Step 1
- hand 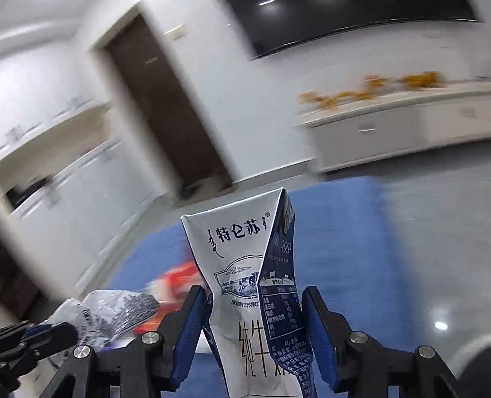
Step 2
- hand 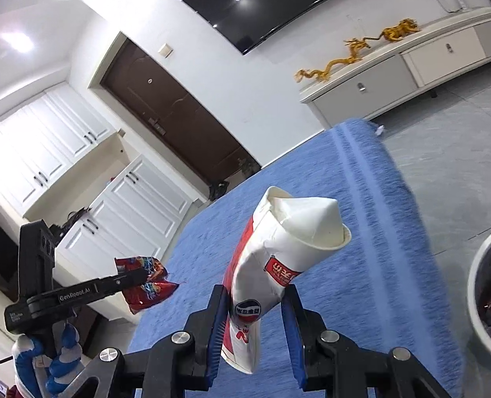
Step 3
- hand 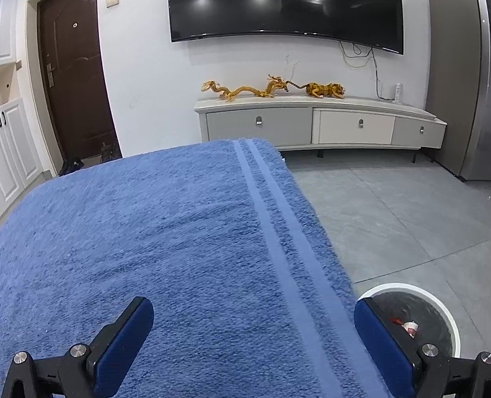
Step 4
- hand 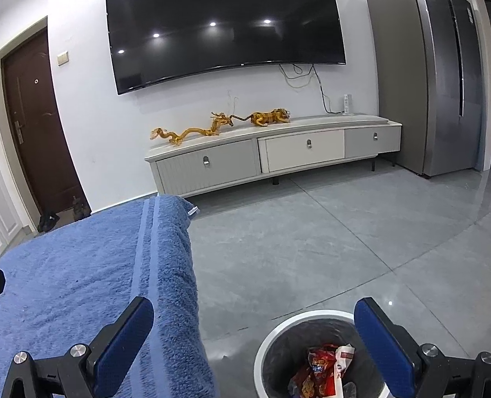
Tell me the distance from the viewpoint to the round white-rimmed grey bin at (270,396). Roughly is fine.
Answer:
Approx. 0.3 meters
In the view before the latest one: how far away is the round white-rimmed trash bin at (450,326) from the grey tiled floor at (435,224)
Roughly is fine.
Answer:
Approx. 0.9 meters
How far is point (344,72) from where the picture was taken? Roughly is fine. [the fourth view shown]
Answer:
Approx. 1.6 meters
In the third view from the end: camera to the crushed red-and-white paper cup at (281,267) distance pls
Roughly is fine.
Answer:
Approx. 0.1 meters
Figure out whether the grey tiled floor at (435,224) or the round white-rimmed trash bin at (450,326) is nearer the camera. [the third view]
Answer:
The round white-rimmed trash bin
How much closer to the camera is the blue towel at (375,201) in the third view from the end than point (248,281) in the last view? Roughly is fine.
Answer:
0.6 meters
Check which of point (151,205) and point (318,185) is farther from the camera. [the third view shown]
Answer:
Point (318,185)
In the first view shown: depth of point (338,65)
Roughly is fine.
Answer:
Approx. 1.2 meters
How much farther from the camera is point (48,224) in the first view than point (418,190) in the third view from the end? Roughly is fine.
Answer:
0.6 meters
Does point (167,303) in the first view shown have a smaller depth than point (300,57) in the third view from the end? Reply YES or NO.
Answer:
YES
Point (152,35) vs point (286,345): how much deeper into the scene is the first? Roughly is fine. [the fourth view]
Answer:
Approx. 0.7 meters
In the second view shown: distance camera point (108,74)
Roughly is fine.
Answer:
Approx. 2.2 meters
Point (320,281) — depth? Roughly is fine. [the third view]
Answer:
Approx. 0.2 meters
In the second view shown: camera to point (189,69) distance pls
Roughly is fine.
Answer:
Approx. 1.5 meters
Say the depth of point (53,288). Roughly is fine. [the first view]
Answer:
Approx. 1.3 meters
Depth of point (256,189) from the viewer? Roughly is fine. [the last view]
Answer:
Approx. 1.6 meters
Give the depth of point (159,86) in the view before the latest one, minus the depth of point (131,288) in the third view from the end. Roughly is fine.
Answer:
1.1 meters
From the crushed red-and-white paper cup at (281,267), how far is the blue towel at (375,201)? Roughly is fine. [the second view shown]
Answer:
Approx. 0.2 meters
